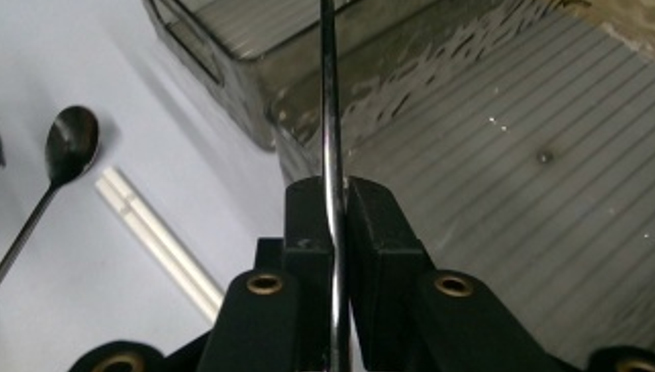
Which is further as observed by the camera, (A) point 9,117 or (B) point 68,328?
(A) point 9,117

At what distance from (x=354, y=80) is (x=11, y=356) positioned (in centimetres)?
22.1

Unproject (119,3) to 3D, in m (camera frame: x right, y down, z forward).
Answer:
(-0.171, -0.150, 0.348)

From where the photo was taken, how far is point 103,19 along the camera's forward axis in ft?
1.11

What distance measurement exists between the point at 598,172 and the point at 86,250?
0.933 ft

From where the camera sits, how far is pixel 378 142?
267 mm

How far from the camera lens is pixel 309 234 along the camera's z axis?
0.08 m

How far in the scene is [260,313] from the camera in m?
0.06

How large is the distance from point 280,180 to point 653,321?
0.19 metres

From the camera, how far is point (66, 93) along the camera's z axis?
300 millimetres

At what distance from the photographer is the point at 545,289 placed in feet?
0.72

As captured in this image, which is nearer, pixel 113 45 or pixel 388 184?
pixel 388 184

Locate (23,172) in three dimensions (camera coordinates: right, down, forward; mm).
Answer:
(-194, -8, 267)

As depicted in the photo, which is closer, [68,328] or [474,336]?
[474,336]

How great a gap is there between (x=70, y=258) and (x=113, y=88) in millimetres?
126

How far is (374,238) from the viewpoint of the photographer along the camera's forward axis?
7.7cm

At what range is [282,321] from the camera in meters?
0.06

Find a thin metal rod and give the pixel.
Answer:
(329, 88)
